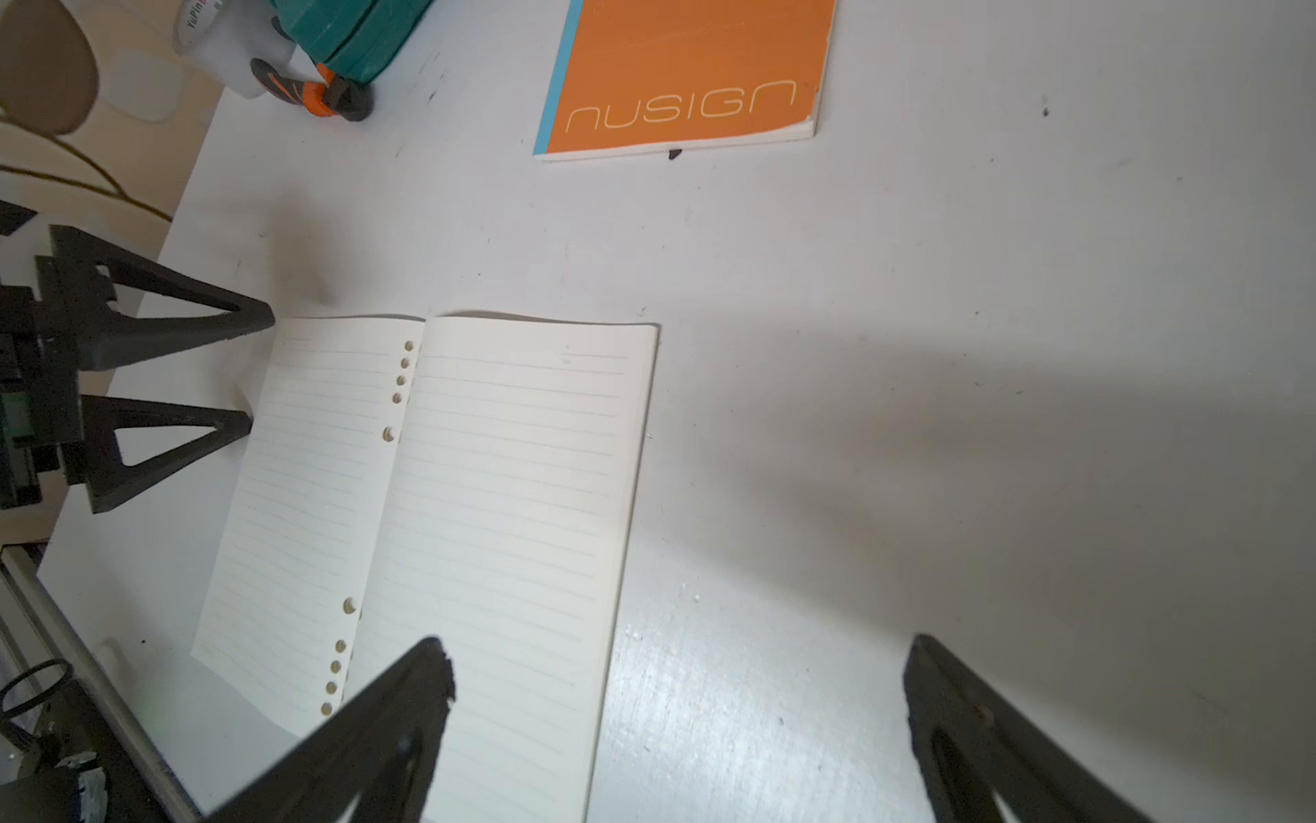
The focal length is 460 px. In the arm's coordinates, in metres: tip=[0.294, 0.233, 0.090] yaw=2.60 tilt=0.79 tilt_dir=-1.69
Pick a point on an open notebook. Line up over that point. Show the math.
Open notebook: at (464, 498)
Where the gripper would land: (748, 610)
Gap right in the image ≈ -0.139 m
Gap up in the image ≈ 0.039 m
Image right, in the arm's axes = (cos(yaw), sin(yaw)) = (cos(2.60), sin(2.60)) = (-0.857, 0.516)
Image up, in the arm's axes = (-sin(yaw), cos(yaw)) = (-0.516, -0.857)
Move = gap right · image right + gap up · image up = -0.139 · (-0.857, 0.516) + 0.039 · (-0.516, -0.857) = (0.099, -0.105) m
Target = tip + move = (0.294, 0.233) + (0.099, -0.105) = (0.393, 0.128) m
Distance to move = √(0.099² + (-0.105)²) = 0.144 m
Lined up already (within 0.02 m)? 0.144 ≥ 0.02, so no
